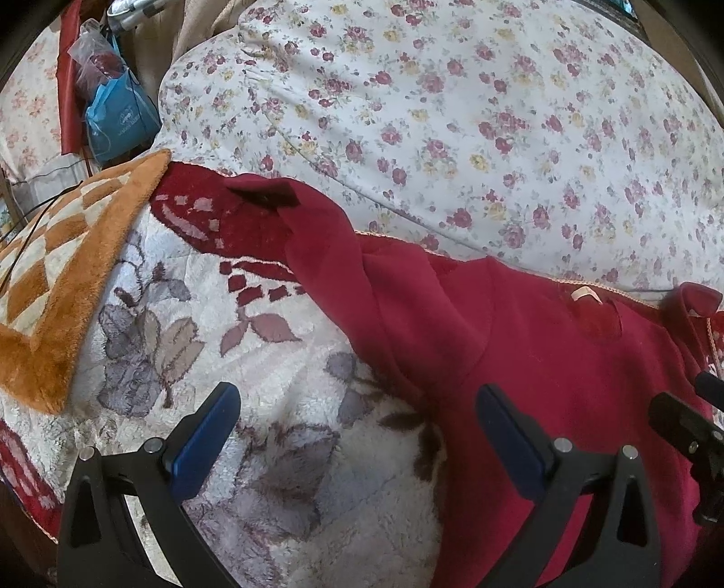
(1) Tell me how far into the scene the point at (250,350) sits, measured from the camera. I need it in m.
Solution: 0.223
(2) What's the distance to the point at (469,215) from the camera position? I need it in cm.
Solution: 32.4
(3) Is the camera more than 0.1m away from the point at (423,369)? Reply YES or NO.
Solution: YES
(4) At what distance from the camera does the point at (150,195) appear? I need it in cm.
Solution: 25.9
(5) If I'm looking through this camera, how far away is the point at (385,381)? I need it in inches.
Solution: 7.5
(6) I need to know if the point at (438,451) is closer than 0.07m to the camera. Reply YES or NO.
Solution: NO
